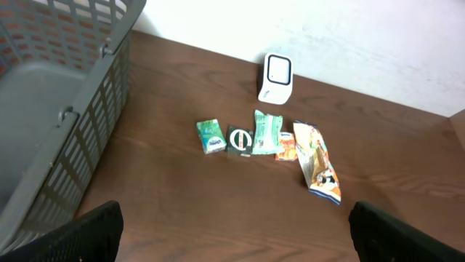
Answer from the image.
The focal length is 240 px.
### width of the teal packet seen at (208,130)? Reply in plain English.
5.1 centimetres wide.

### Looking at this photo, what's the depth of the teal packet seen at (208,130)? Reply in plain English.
I'd say 55.7 centimetres.

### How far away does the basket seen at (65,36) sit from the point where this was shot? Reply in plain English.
It's roughly 46.6 centimetres from the lens.

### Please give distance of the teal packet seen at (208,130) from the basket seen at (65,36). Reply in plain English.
Around 34.6 centimetres, point to point.

